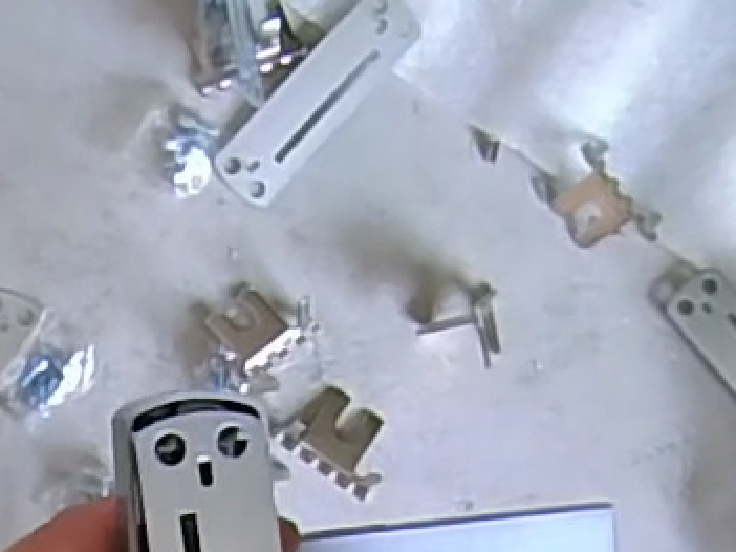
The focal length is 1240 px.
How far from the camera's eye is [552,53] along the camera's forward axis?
503 millimetres

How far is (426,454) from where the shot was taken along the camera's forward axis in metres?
0.490

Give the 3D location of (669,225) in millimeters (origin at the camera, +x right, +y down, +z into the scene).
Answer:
(117, -19, 506)

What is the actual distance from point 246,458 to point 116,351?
9.24 inches

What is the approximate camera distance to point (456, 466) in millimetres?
492

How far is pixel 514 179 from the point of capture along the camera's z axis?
0.504 m

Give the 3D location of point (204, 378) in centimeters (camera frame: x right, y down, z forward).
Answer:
(-6.4, 4.0, 47.6)

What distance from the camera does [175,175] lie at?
47.5 cm

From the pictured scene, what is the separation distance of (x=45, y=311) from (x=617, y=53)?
24.4 centimetres

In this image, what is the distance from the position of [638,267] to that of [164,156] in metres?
0.193

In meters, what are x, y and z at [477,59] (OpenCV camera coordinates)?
(0.041, -0.084, 0.501)

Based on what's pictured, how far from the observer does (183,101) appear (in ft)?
1.582

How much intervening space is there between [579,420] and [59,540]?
0.293 metres

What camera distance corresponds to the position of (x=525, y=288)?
0.505m

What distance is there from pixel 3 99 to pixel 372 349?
174mm

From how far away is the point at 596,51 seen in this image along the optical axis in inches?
19.83

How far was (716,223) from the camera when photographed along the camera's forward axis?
20.12 inches

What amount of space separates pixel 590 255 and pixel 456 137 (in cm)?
7.2
